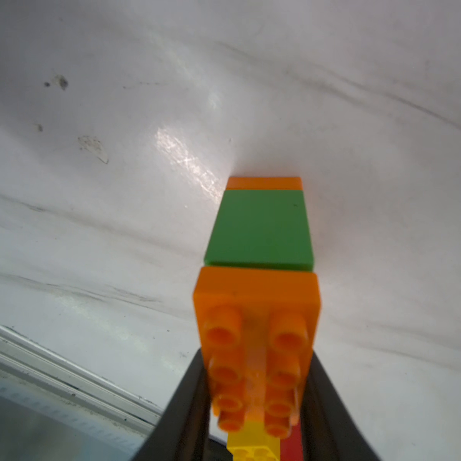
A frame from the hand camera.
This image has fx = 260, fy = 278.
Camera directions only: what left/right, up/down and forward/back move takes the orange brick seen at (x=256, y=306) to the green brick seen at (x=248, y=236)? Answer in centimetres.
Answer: 0.2 cm left, 1.6 cm up and 1.7 cm forward
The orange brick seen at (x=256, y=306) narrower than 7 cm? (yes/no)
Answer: yes
